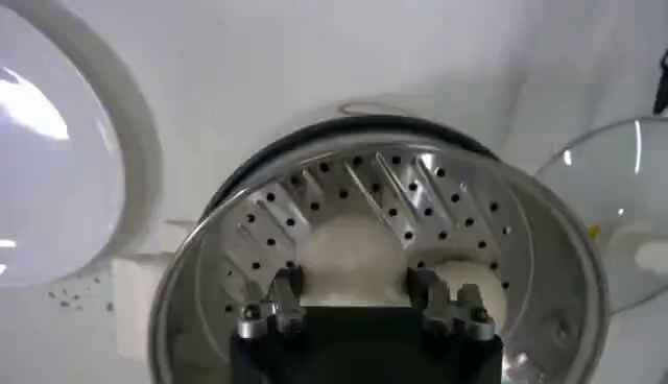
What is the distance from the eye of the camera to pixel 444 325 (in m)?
0.128

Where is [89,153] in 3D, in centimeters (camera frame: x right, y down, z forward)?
(-26.7, -4.8, 36.7)

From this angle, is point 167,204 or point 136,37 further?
point 167,204

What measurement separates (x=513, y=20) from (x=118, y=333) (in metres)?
0.460

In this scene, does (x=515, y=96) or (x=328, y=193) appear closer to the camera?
(x=328, y=193)

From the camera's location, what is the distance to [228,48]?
13.91 inches

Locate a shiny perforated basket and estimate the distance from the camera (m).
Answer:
(418, 177), 0.256 m

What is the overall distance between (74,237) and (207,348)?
242 millimetres

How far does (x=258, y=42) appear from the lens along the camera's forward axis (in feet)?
1.159

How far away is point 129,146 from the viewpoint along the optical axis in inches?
15.03

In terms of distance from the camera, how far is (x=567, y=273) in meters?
0.252

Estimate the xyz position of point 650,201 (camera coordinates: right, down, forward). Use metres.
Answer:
(0.418, 0.004, 0.457)

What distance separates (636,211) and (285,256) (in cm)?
48.1

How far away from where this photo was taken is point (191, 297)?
27.1cm

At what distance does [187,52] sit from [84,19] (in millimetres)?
99

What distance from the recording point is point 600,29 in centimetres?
37.6

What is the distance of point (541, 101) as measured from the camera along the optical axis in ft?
1.308

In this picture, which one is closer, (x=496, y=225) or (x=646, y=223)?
(x=496, y=225)

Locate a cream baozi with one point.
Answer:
(354, 252)
